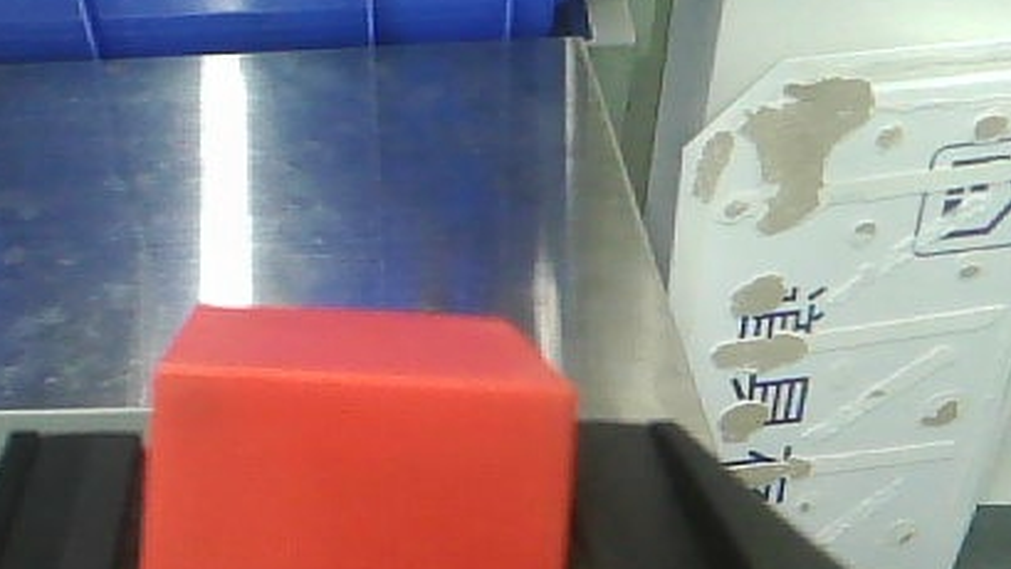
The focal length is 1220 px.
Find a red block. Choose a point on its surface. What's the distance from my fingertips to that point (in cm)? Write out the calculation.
Where the fingertips would meet: pixel (343, 481), depth ≈ 12.0 cm
Red block: pixel (359, 486), depth ≈ 9.2 cm
Ahead = object depth − fingertip depth = 9.2 − 12.0 = -2.8 cm
Right of the fingertips ≈ 0.1 cm
Down from the fingertips ≈ -0.7 cm
Distance = √(ahead² + right² + down²) = √((-2.8)² + 0.1² + (-0.7)²) = 2.9 cm
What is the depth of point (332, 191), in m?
0.503
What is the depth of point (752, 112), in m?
0.862
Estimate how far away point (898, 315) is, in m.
0.986
